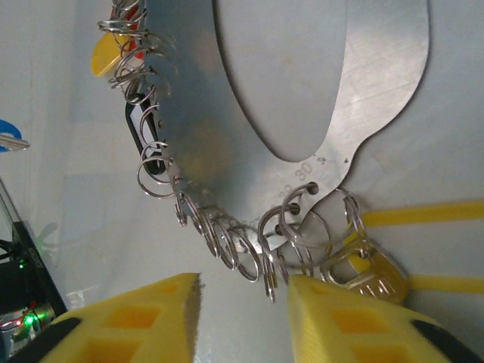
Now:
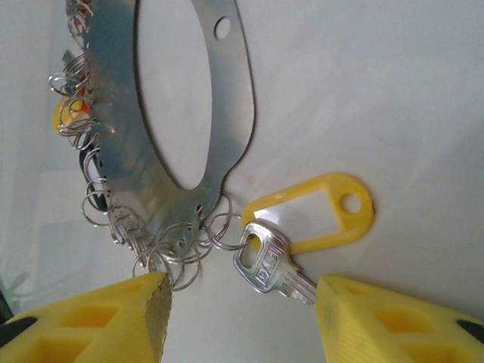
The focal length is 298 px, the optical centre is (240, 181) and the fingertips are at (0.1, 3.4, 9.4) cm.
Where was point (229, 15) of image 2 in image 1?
out of view
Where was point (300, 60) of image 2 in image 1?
out of view
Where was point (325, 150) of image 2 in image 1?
out of view
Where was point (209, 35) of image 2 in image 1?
out of view
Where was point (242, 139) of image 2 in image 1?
[401, 90]
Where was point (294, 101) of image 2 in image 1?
out of view
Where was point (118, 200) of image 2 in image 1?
[184, 170]
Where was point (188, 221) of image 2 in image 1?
[291, 203]
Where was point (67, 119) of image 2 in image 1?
[111, 61]
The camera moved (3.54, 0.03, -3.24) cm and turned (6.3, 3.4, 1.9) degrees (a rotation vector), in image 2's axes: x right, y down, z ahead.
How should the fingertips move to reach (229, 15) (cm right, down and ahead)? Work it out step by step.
Same point in image 1: out of view, so can't triangulate
Estimated depth ≈ 11.6 cm
Right of the camera = (x − centre x) × depth ÷ focal length = (229 − 240) × 11.6 ÷ 298 = -0.4 cm
Down from the camera = (y − centre y) × depth ÷ focal length = (15 − 181) × 11.6 ÷ 298 = -6.5 cm
From the fingertips = (right, down, depth) − fingertips = (-0.4, -6.5, 11.6) − (0.1, 3.4, 9.4) = (-0.5, -9.9, 2.2) cm
If I closed now, would that point be between the fingertips? no
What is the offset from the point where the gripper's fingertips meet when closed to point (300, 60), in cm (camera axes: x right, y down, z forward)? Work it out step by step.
Same point in image 1: out of view, so can't triangulate
Estimated depth ≈ 9.8 cm
Right of the camera = (x − centre x) × depth ÷ focal length = (300 − 240) × 9.8 ÷ 298 = 2.0 cm
Down from the camera = (y − centre y) × depth ÷ focal length = (60 − 181) × 9.8 ÷ 298 = -4.0 cm
From the fingertips = (right, down, depth) − fingertips = (2.0, -4.0, 9.8) − (0.1, 3.4, 9.4) = (1.9, -7.4, 0.4) cm
If I closed now, would that point be between the fingertips? no
